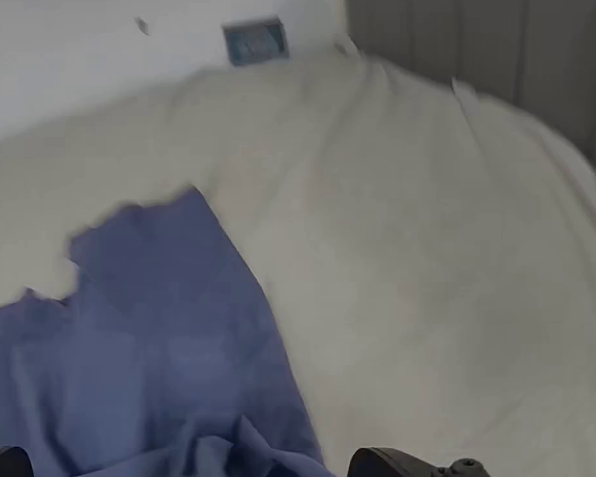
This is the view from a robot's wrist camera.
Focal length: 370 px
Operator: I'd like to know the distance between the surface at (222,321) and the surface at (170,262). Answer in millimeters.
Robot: 90
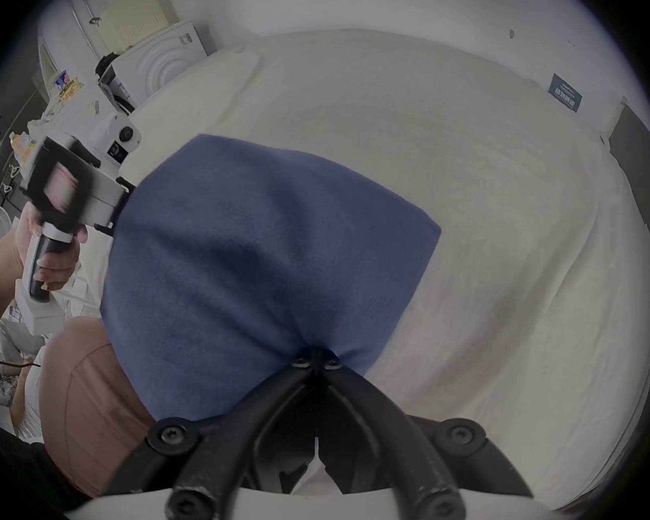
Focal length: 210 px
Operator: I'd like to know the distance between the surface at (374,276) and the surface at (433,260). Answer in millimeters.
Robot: 42
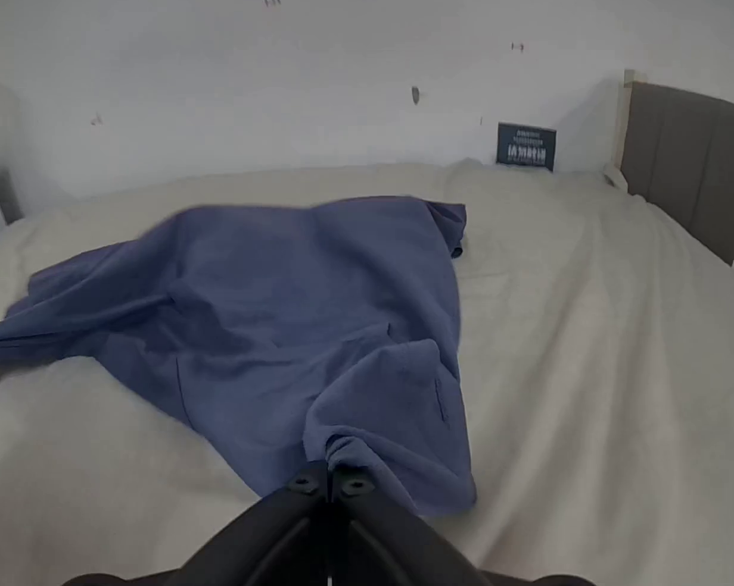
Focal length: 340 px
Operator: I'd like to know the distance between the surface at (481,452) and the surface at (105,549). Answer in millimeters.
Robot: 233
